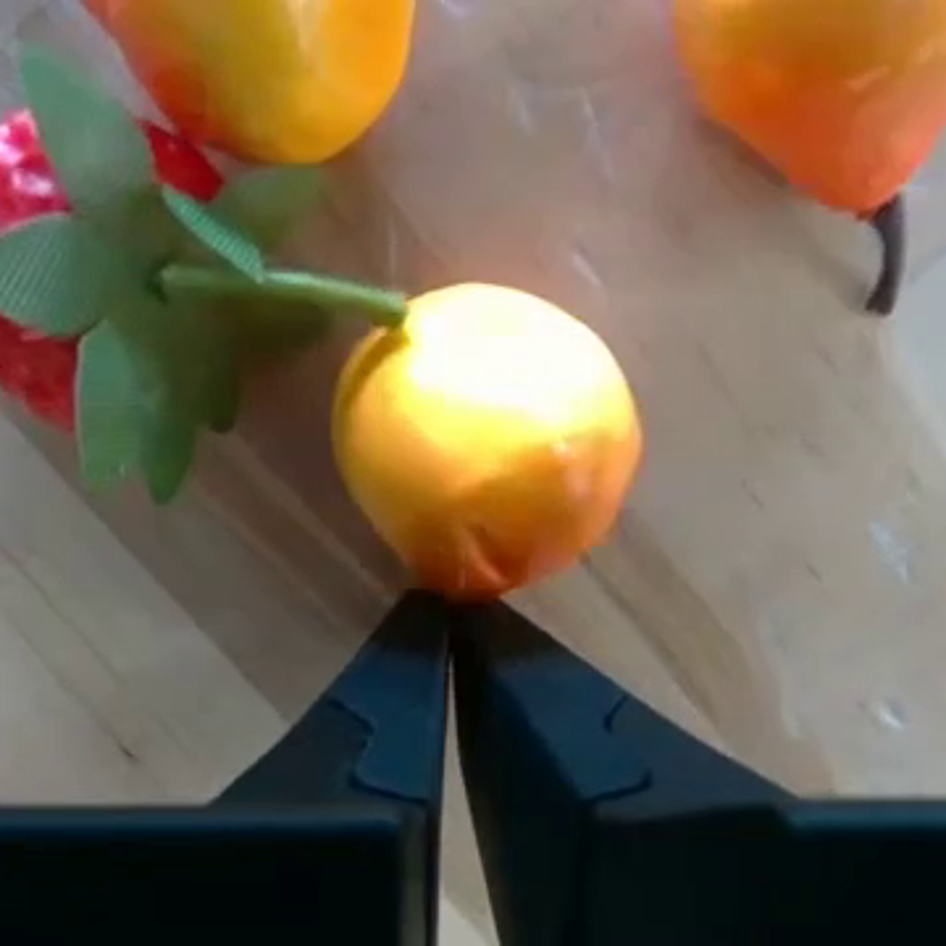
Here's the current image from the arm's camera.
### How wide is the round orange-yellow fruit, so I know how far to open the claw?
0.031 m

### I'd like the distance from the camera to the round orange-yellow fruit.
0.085 m

### Estimate how far from the lens the strawberry is.
0.074 m

